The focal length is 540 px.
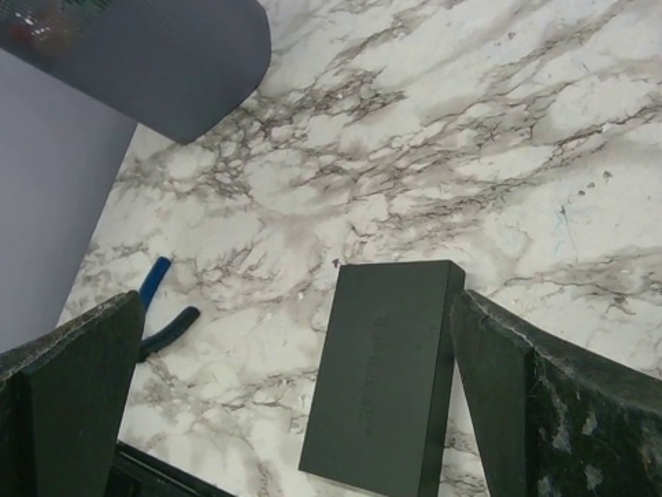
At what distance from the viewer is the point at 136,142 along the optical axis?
0.863m

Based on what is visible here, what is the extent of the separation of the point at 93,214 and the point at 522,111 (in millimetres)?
713

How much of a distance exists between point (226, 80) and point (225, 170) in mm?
115

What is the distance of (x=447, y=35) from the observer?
1.652 feet

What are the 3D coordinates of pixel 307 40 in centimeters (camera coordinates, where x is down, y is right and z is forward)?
(-25.6, -2.9, 65.3)

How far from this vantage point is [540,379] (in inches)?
3.54

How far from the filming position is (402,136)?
1.601 feet

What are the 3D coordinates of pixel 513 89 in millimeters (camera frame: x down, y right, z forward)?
(-127, 146, 430)

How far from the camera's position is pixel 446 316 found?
368mm

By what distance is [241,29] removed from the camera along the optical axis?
2.141ft

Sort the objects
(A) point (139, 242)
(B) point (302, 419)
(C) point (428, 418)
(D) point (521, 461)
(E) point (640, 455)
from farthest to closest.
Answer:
(A) point (139, 242) → (B) point (302, 419) → (C) point (428, 418) → (D) point (521, 461) → (E) point (640, 455)

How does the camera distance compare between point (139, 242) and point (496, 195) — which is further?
point (139, 242)

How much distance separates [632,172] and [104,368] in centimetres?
34.1

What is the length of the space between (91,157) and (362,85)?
53.8 cm

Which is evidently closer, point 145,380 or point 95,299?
point 145,380

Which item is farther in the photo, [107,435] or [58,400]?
[107,435]

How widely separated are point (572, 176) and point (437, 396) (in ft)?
0.574

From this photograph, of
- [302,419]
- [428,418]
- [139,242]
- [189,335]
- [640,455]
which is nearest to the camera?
[640,455]

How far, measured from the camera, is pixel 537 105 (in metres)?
0.411

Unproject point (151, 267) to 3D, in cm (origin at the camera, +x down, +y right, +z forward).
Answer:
(2.3, -22.8, 67.7)

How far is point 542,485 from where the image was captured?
0.091m

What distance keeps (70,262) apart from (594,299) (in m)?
0.776

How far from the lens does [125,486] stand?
1.747 feet
